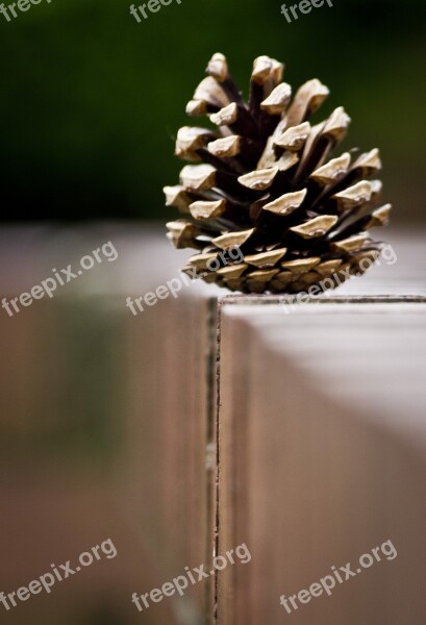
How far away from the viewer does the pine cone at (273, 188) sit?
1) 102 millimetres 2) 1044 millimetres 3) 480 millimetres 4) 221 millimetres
4
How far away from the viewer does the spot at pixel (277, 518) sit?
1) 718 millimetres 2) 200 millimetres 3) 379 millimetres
2
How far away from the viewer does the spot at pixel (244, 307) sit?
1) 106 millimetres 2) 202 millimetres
2
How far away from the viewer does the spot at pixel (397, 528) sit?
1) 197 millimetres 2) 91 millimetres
1
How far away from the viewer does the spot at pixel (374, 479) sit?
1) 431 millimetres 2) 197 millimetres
2
